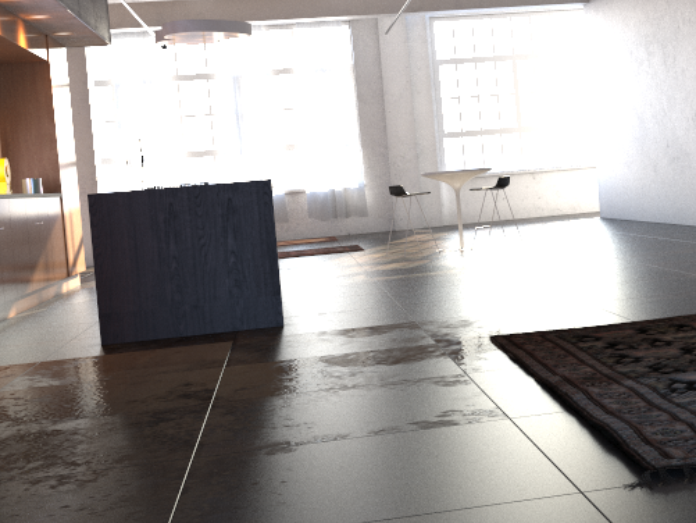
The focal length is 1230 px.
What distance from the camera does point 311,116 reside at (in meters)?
21.8

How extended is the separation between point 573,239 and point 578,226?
3.26 metres

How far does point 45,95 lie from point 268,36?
8779 mm

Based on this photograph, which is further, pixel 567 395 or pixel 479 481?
pixel 567 395

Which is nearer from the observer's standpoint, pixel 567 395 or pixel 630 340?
pixel 567 395

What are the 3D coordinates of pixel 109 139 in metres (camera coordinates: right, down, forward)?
(-4.02, -2.09, 21.80)

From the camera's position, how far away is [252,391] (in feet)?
18.6

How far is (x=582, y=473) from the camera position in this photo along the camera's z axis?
138 inches

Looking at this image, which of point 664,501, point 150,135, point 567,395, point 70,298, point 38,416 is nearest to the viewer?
point 664,501

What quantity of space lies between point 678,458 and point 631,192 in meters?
14.8

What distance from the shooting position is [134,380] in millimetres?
6424

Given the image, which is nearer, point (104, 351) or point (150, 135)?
point (104, 351)

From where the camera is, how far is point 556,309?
7596 millimetres

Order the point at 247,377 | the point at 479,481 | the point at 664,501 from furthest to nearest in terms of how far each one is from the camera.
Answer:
the point at 247,377, the point at 479,481, the point at 664,501

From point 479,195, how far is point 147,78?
20.0ft

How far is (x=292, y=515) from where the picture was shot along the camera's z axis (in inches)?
136

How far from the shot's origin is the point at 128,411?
5505mm

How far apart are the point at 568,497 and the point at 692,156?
12.3 metres

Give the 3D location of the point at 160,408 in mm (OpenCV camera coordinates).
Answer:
(-784, 621, 5488)

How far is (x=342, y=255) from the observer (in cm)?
1577

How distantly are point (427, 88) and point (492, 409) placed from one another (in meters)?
17.7

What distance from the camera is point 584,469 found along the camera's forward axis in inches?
140

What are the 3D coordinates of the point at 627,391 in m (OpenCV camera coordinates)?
(1.04, 0.49, 4.54)
